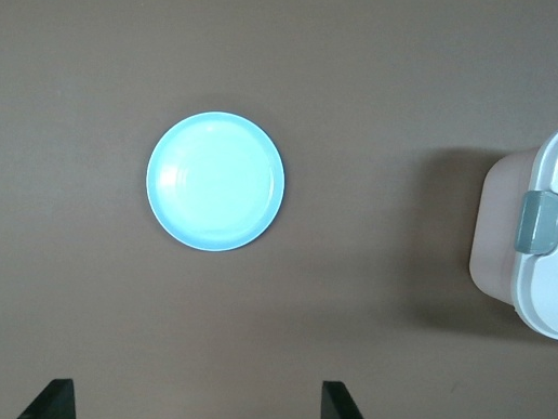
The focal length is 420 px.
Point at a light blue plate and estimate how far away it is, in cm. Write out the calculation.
Pixel: (214, 180)
Edges: (215, 112), (215, 250)
Size in pixels = 250 - 112 = 138 px
True size ≈ 18.6 cm
Depth = focal length × true size / size in pixels = 420 × 18.6 / 138 = 56.6 cm
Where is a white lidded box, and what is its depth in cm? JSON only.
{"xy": [536, 243], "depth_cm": 42.8}
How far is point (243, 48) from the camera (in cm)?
56.7
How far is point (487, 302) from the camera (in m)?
0.59
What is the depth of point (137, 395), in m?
0.62
